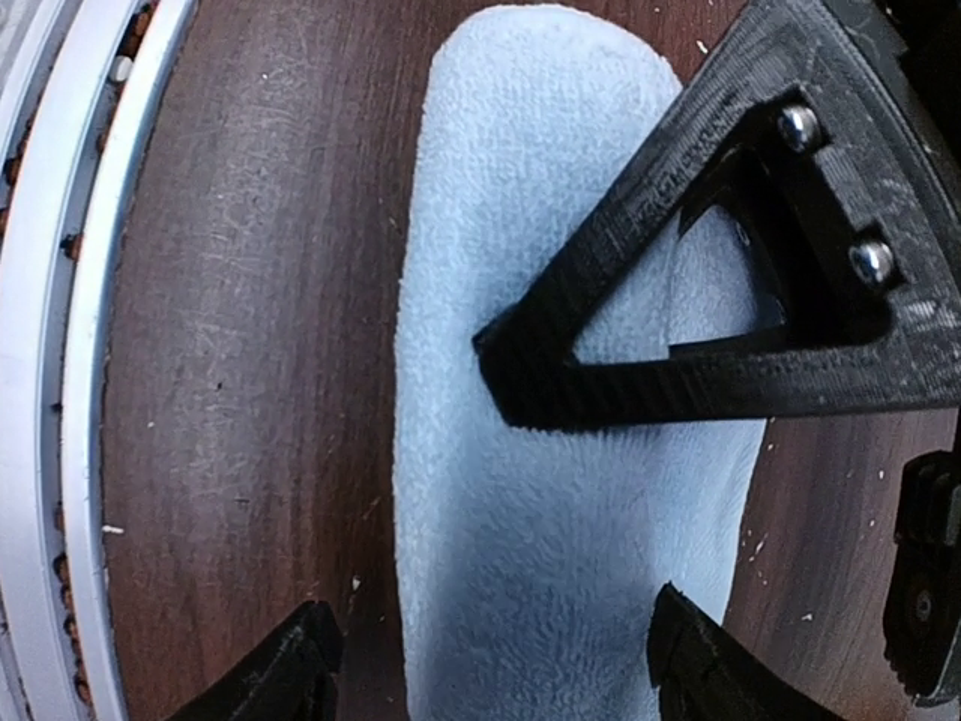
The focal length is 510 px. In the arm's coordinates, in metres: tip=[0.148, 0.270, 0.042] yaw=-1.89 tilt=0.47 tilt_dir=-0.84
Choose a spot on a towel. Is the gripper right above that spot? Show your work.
Towel: at (542, 541)
Going straight down, the gripper lands at: (496, 630)
Offset right in the image ≈ 0.006 m
Offset up in the image ≈ 0.023 m
Image right, in the arm's axes = (cos(yaw), sin(yaw)) = (cos(-1.89), sin(-1.89)) = (-0.314, -0.949)
Image up, in the arm's axes = (-sin(yaw), cos(yaw)) = (0.949, -0.314)
Move = offset right × image right + offset up × image up = 0.006 × (-0.314, -0.949) + 0.023 × (0.949, -0.314) = (0.020, -0.013) m
Target = tip + move = (0.148, 0.270) + (0.020, -0.013) = (0.168, 0.257) m
Length of the move = √(0.020² + (-0.013)²) = 0.024 m
Lined up (within 0.02 m)? 0.024 ≥ 0.02, so no
